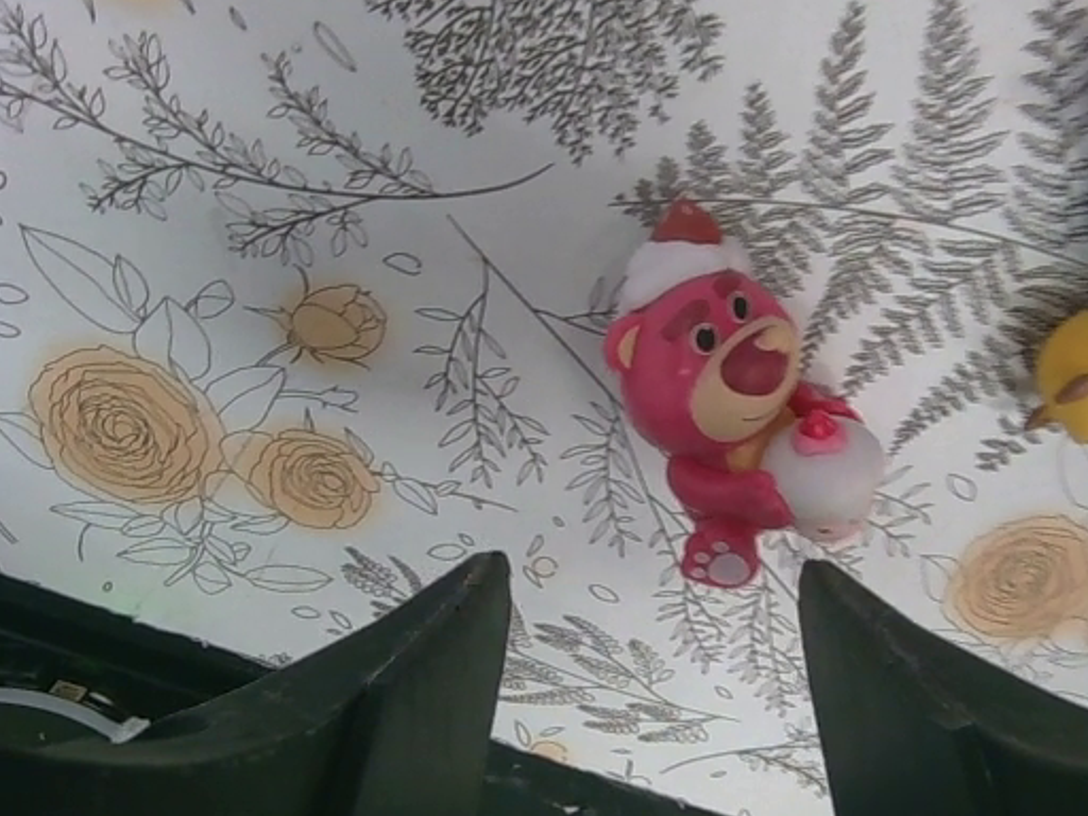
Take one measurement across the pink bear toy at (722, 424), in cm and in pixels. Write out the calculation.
Physical size ≈ 5.4 cm
Edge pixels: (624, 281), (791, 524)
Size in pixels = √((791 − 624)² + (524 − 281)²) = 295 px
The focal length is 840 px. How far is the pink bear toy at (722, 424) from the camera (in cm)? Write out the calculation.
Depth = focal length × physical size ÷ size in pixels = 840 × 5.4 ÷ 295 = 15.4 cm
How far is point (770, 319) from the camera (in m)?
0.15
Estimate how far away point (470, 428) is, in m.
0.18
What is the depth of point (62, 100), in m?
0.15
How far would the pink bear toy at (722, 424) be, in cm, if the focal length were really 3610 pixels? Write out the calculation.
Depth = focal length × physical size ÷ size in pixels = 3610 × 5.4 ÷ 295 = 66.1 cm
